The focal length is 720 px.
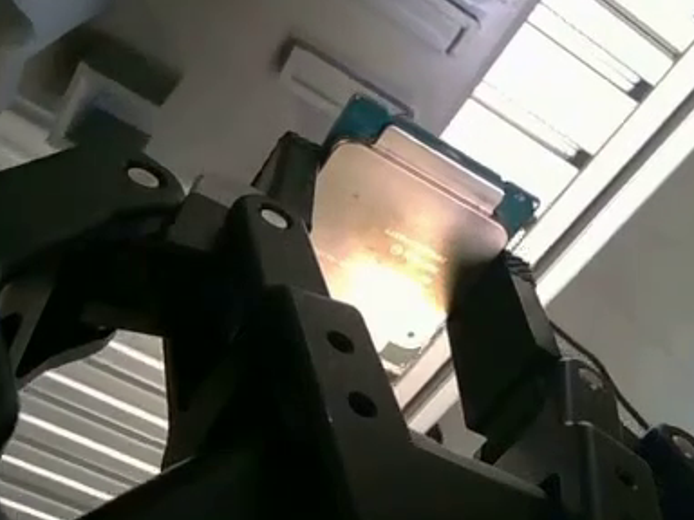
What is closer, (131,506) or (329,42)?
(131,506)

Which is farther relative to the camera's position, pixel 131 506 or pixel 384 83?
pixel 384 83

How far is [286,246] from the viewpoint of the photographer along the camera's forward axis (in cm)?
10.3

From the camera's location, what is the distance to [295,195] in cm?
12.4

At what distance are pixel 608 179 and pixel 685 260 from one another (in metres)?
1.063

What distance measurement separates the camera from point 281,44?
29.7 cm

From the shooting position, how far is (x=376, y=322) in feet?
0.510

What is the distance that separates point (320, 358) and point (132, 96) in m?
0.220

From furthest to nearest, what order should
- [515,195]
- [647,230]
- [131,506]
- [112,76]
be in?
[647,230]
[112,76]
[515,195]
[131,506]

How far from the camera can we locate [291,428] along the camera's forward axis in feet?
0.253

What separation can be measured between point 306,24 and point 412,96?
5.4 cm

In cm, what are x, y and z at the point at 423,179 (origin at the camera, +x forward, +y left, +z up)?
(13.7, -1.5, 1.5)

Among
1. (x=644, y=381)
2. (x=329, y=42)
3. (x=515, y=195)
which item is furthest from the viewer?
(x=644, y=381)

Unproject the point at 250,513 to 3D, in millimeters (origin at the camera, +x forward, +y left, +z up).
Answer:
(72, 10, -25)

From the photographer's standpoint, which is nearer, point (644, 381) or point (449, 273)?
point (449, 273)

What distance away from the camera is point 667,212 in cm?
122.4

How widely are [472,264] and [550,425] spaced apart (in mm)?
48

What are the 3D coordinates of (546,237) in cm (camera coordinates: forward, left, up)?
(35.2, -9.9, 1.1)

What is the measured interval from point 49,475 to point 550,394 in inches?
16.50

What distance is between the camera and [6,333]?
3.39 inches

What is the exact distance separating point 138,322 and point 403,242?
5.7 cm

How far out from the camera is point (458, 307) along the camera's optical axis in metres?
0.149

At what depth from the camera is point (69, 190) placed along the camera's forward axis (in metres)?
0.096
